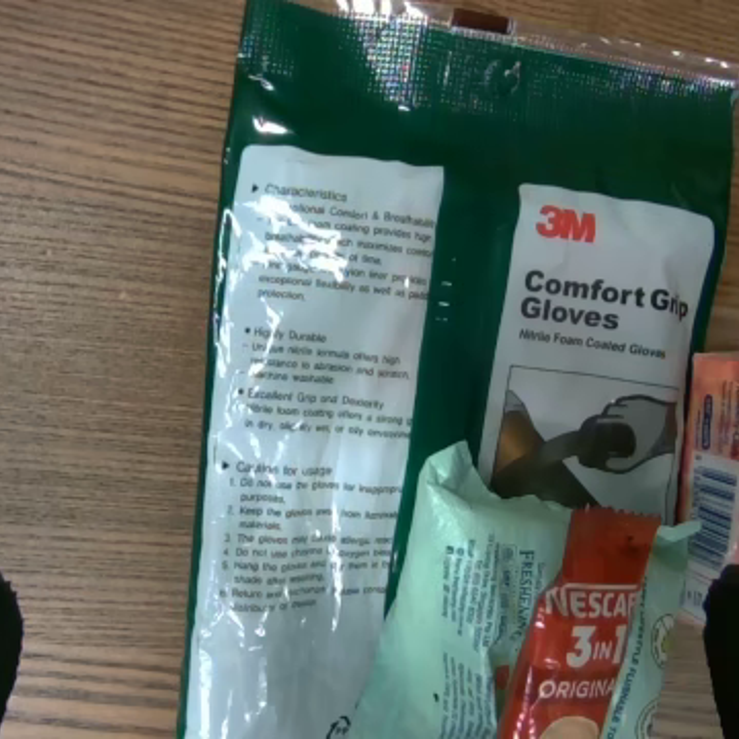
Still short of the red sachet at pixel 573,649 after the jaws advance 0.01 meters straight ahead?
Yes
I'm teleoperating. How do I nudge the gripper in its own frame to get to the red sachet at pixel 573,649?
Move the gripper 4.2 centimeters right, 3.5 centimeters down and 2.3 centimeters forward.
